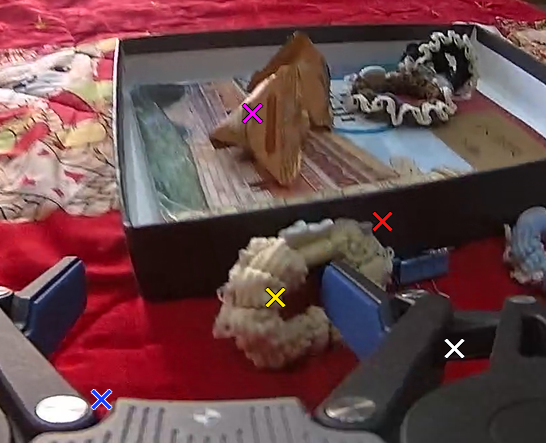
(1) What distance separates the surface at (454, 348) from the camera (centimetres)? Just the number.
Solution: 9.1
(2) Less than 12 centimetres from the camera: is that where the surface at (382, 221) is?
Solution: nope
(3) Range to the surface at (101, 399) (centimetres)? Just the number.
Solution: 15.7
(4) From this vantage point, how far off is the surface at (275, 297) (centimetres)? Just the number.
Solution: 15.8
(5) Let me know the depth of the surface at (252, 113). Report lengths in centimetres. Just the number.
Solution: 24.8
